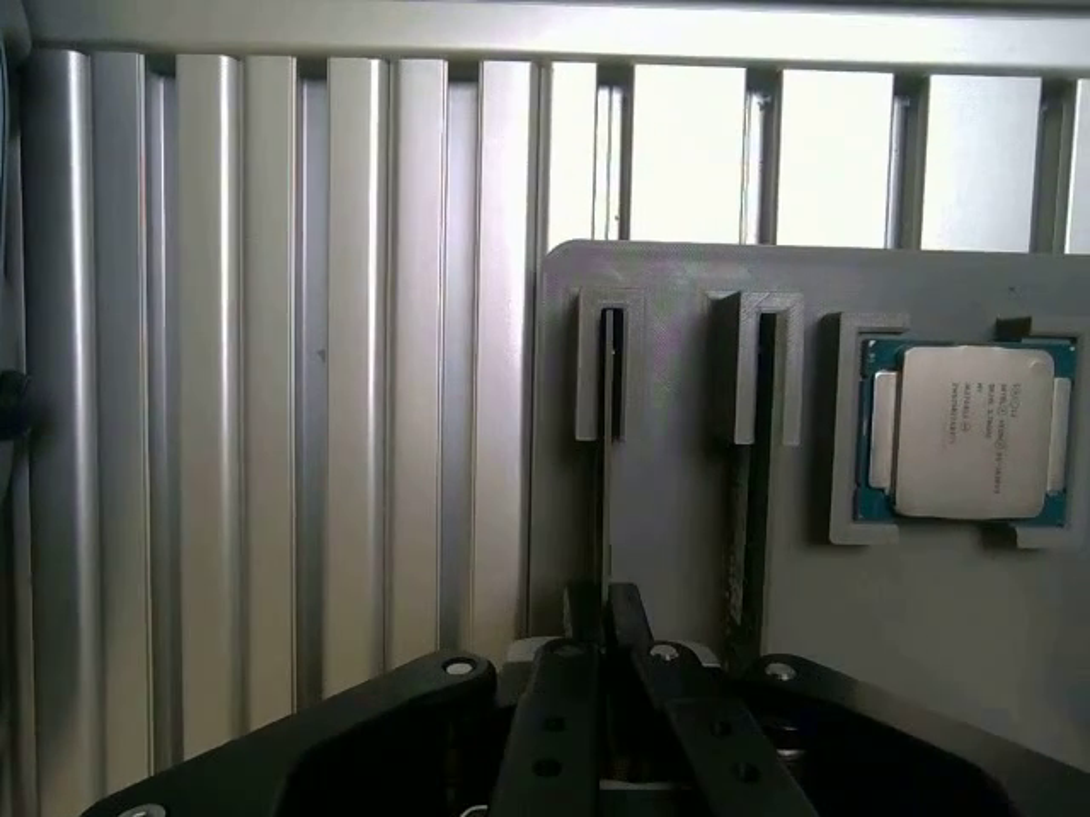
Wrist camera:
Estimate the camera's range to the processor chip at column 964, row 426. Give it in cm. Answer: about 16.1 centimetres
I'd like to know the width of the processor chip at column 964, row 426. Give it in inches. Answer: about 2.0 inches
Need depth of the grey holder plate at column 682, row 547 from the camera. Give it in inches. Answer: about 7.0 inches
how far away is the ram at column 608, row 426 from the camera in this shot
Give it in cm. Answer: about 15.4 centimetres
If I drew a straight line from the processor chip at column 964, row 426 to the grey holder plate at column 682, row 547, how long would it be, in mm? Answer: about 75 millimetres
